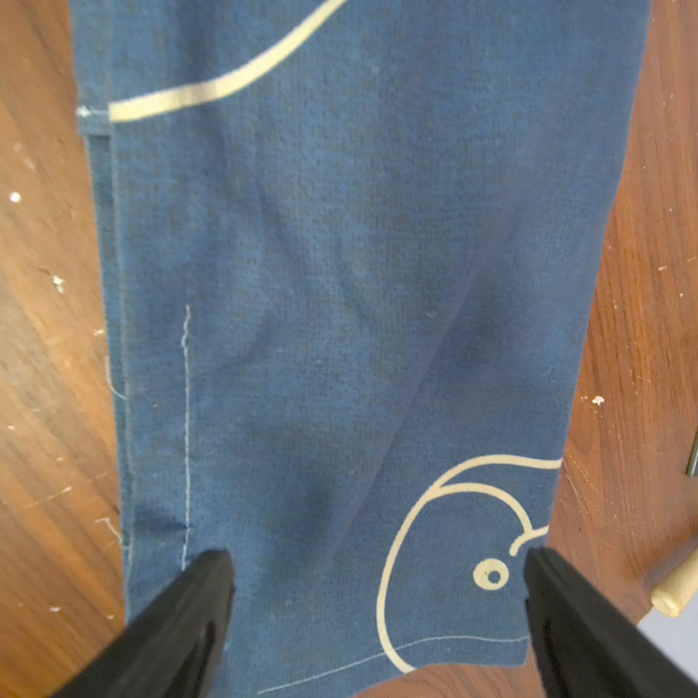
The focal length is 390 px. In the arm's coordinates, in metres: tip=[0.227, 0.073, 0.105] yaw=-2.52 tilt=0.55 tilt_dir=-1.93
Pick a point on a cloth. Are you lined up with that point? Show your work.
Cloth: pixel (305, 270)
Where the gripper would land: (276, 440)
Gap right in the picture ≈ 0.000 m
Gap up in the picture ≈ 0.067 m
Picture right, in the arm's axes = (cos(yaw), sin(yaw)) = (cos(-2.52), sin(-2.52)) = (-0.813, -0.582)
Picture up, in the arm's axes = (-sin(yaw), cos(yaw)) = (0.582, -0.813)
Move = gap right × picture right + gap up × picture up = 0.000 × (-0.813, -0.582) + 0.067 × (0.582, -0.813) = (0.039, -0.054) m
Target = tip + move = (0.227, 0.073) + (0.039, -0.054) = (0.266, 0.019) m
Distance to move = √(0.039² + (-0.054)²) = 0.067 m
Lined up (within 0.02 m)? 0.067 ≥ 0.02, so no
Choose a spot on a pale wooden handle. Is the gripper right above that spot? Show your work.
Pale wooden handle: pixel (673, 592)
Where the gripper would land: (276, 440)
Gap right in the picture ≈ 0.317 m
Gap up in the picture ≈ -0.168 m
Picture right, in the arm's axes = (cos(yaw), sin(yaw)) = (cos(-2.52), sin(-2.52)) = (-0.813, -0.582)
Picture up, in the arm's axes = (-sin(yaw), cos(yaw)) = (0.582, -0.813)
Move = gap right × picture right + gap up × picture up = 0.317 × (-0.813, -0.582) + (-0.168) × (0.582, -0.813) = (-0.355, -0.048) m
Target = tip + move = (0.227, 0.073) + (-0.355, -0.048) = (-0.128, 0.025) m
Distance to move = √((-0.355)² + (-0.048)²) = 0.358 m
Lined up (within 0.02 m)? 0.358 ≥ 0.02, so no
